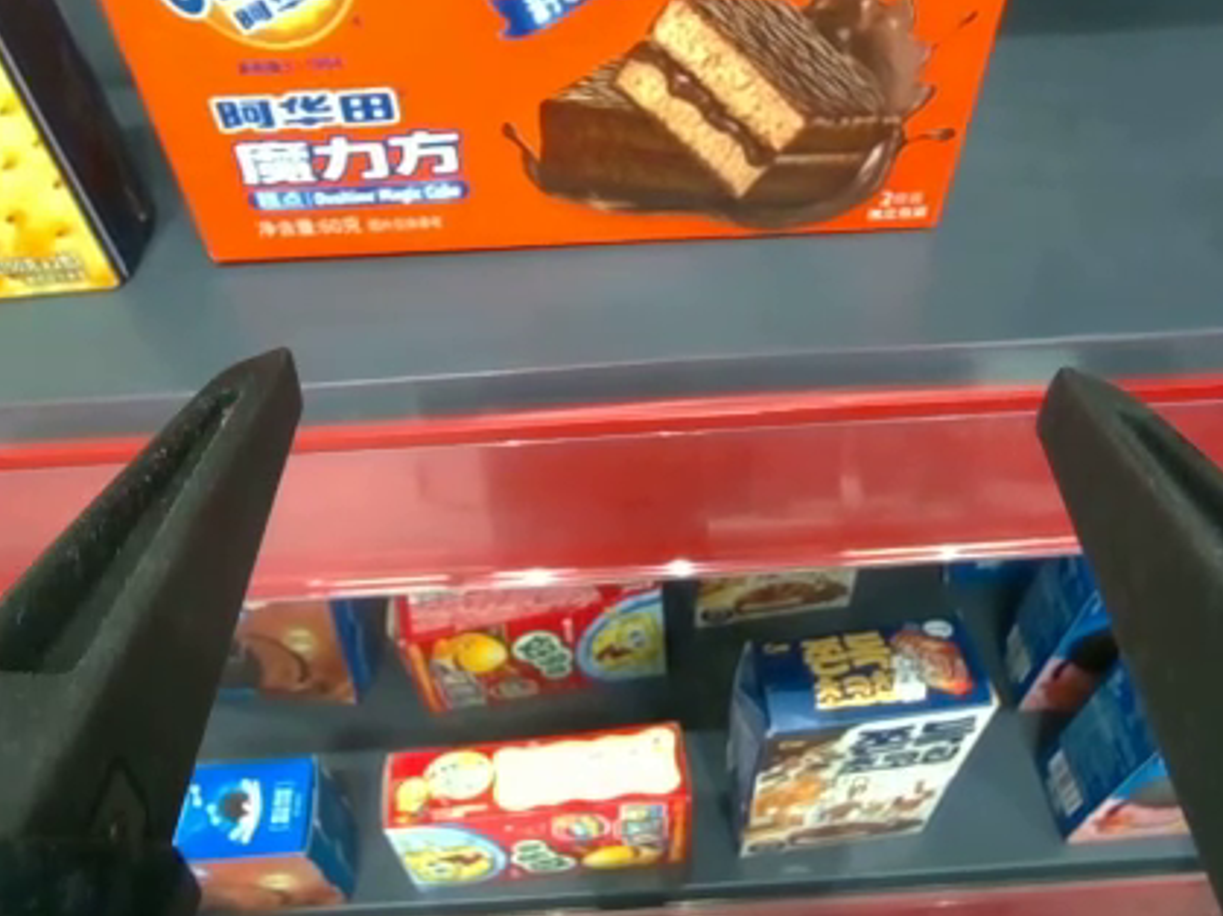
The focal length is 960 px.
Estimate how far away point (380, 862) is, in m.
0.523
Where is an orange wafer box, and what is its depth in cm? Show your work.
Location: (547, 74)
Endpoints: (141, 87), (979, 87)
Span in pixels = 979 - 141 = 838 px
Actual span ~ 17.5 cm
Distance from the camera = focal length * actual span / span in pixels = 960 * 17.5 / 838 = 20.0 cm
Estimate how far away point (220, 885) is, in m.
0.475
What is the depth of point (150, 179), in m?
0.250
